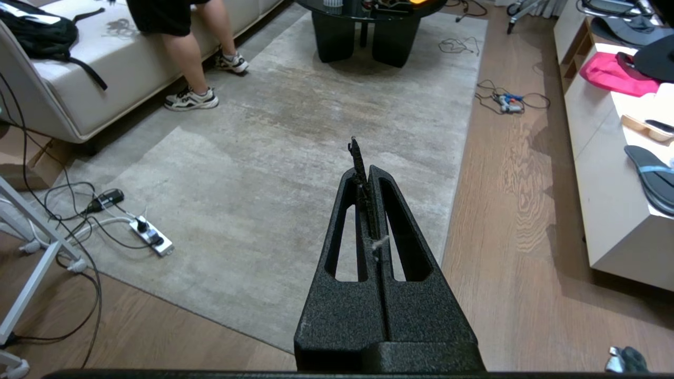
In terms of distance from the camera, does pixel x=508, y=155 exceed pixel x=270, y=68? (yes/no)
Answer: No
Work out how far pixel x=508, y=155 is from pixel x=604, y=78. I need it in m.
Answer: 0.5 metres
nearer the camera? pixel x=507, y=48 or pixel x=560, y=203
Answer: Pixel x=560, y=203
What depth does the camera see pixel x=481, y=149 at, in m?
Answer: 1.7 metres
Between pixel x=270, y=68 and pixel x=507, y=48, how far is it, in m?
Answer: 1.7 metres
3 metres — is pixel x=604, y=78 closer than that to the camera? (yes/no)
Answer: Yes
From where this photo was taken, how far away is pixel x=98, y=103, in m?
Answer: 1.5 metres
